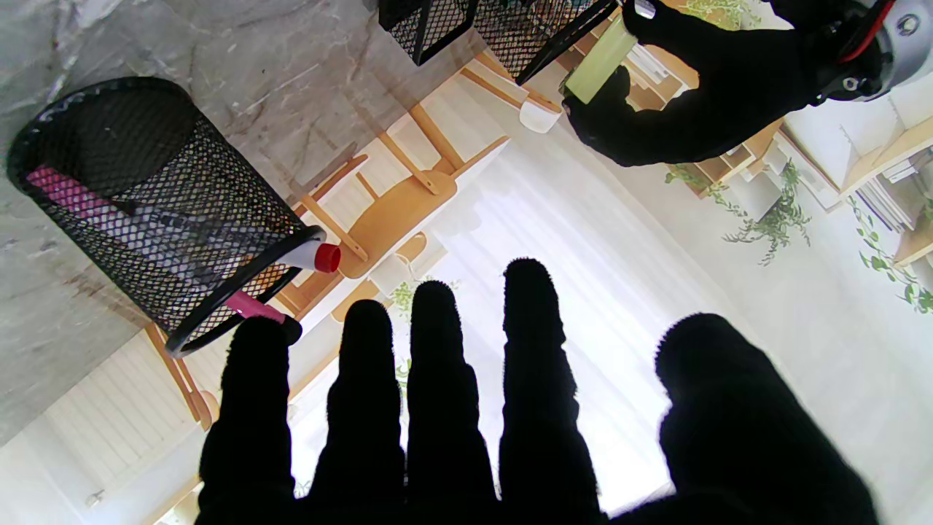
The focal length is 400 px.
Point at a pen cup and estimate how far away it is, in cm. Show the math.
Position in the image: (147, 211)
Opposite edges: (102, 270), (234, 147)
Size in the image = sqrt((234 - 102)**2 + (270 - 147)**2) = 180 px
Actual size ~ 7.8 cm
Distance = focal length * actual size / size in the image = 400 * 7.8 / 180 = 17.3 cm
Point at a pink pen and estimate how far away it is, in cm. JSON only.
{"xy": [65, 193], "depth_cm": 16.1}
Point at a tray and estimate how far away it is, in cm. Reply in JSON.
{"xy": [503, 22], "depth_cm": 24.8}
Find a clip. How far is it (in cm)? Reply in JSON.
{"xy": [601, 63], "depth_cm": 24.8}
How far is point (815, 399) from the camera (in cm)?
49.9
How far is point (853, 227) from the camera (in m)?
0.568
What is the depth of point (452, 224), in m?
0.481
